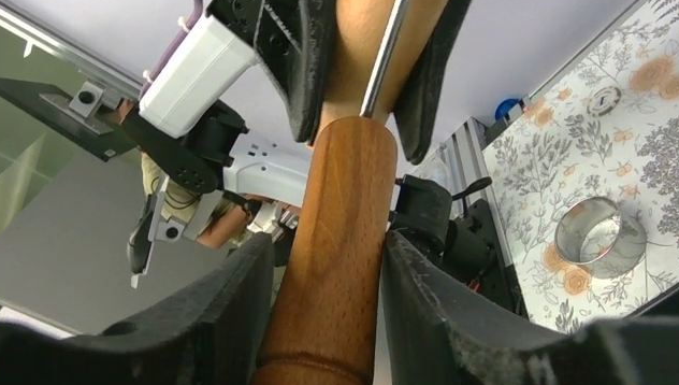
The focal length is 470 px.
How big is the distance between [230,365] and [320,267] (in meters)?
0.044

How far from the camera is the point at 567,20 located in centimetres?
69.1

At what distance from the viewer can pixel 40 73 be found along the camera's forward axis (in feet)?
8.363

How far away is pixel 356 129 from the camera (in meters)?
0.156

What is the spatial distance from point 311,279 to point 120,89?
81.3cm

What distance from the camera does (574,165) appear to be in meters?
0.538

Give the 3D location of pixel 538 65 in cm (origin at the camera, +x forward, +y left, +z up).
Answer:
(73.9, -31.7, 20.3)

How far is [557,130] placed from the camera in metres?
0.596

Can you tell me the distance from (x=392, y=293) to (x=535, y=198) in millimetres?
507

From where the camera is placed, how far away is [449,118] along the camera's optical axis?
81.9 centimetres

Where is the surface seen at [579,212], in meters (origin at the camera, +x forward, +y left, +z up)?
(0.468, -0.239, -0.020)

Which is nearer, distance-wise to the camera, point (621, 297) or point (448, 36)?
point (448, 36)

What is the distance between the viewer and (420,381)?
7.7 cm

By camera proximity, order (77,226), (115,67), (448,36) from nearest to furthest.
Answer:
1. (448,36)
2. (115,67)
3. (77,226)

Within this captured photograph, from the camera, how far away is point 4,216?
3244 millimetres

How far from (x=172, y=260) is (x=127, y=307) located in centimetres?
31.6

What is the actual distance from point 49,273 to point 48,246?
13.7cm

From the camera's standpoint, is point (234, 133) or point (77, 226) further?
point (77, 226)

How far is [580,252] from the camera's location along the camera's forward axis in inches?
18.48

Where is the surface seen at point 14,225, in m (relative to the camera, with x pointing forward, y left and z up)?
(2.090, 1.500, -0.151)

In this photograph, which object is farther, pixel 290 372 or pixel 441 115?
pixel 441 115

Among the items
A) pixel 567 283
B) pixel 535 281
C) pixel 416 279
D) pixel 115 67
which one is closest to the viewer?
pixel 416 279

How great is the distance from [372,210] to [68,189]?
2542 millimetres
